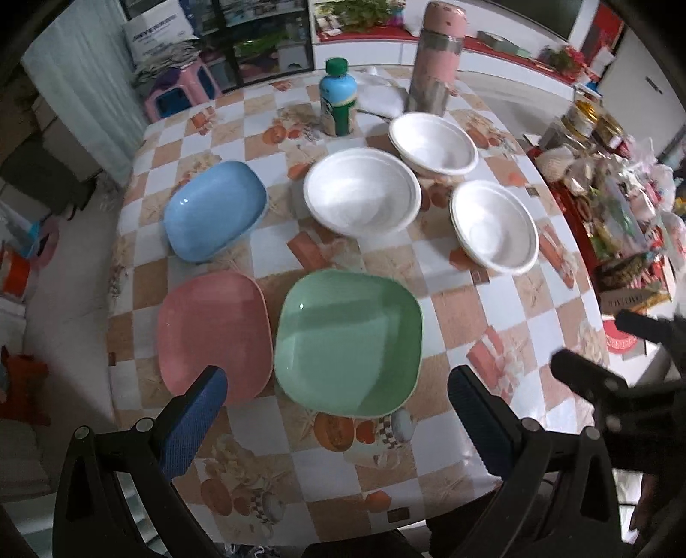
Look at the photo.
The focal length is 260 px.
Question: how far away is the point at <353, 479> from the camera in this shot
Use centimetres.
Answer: 22.9 cm

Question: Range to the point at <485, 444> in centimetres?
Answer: 7.0 cm

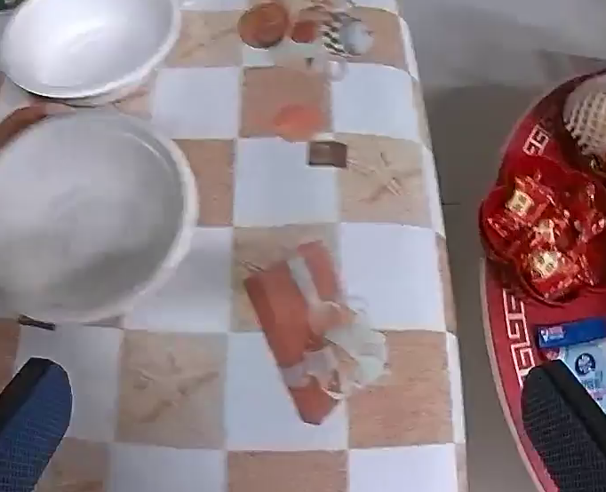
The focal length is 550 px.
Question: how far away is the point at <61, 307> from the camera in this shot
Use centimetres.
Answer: 25.9 cm

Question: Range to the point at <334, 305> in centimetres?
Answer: 30.7 cm

